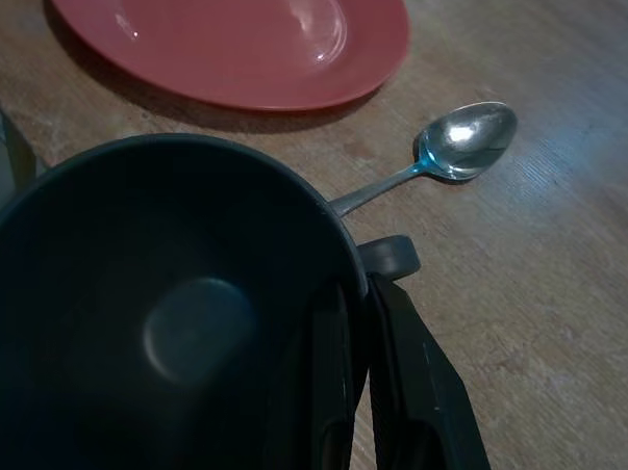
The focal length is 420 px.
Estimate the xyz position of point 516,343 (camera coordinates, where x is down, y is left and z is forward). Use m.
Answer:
(0.048, -0.089, 0.188)

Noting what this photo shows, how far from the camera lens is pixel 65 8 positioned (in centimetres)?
20.2

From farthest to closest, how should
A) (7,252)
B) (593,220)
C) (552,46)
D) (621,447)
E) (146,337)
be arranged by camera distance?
(552,46) > (593,220) > (621,447) > (146,337) > (7,252)

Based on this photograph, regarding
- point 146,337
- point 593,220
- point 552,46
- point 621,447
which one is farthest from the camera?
point 552,46

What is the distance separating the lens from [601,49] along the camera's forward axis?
346mm

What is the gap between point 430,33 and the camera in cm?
29.5

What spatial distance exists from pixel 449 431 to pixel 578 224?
0.723 feet

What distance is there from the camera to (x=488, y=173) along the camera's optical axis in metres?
0.24

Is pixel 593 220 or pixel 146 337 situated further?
pixel 593 220

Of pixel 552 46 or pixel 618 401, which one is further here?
pixel 552 46

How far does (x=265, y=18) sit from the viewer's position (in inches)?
9.93

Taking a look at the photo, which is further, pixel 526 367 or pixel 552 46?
pixel 552 46

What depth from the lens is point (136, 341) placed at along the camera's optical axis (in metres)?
0.12

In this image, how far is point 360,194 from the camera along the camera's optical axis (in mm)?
205

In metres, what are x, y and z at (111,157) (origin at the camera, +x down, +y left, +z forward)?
(-0.017, 0.044, 0.090)

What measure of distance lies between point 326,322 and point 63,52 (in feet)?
0.71

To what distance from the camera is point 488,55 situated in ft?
0.99

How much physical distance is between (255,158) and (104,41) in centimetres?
15.9

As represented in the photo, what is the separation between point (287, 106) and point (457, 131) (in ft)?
0.30

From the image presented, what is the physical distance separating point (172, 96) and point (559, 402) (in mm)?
226

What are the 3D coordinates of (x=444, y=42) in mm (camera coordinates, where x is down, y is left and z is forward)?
(-134, -90, 294)

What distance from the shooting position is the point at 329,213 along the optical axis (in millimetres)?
92

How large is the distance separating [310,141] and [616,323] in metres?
0.17
